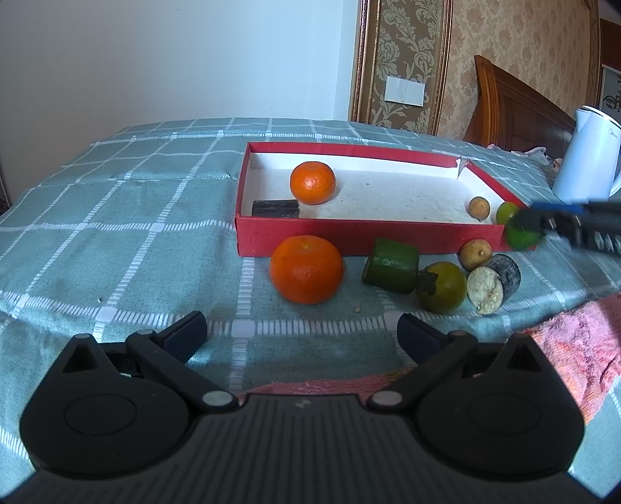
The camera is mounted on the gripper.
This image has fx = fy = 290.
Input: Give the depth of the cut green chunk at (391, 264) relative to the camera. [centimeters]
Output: 17.4 centimeters
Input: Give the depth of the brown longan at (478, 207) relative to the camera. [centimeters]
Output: 27.6 centimeters
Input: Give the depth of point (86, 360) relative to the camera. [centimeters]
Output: 7.2 centimeters
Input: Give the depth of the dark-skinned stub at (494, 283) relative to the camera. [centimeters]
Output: 15.9 centimeters
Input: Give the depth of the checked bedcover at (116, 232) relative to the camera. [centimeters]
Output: 21.8 centimeters
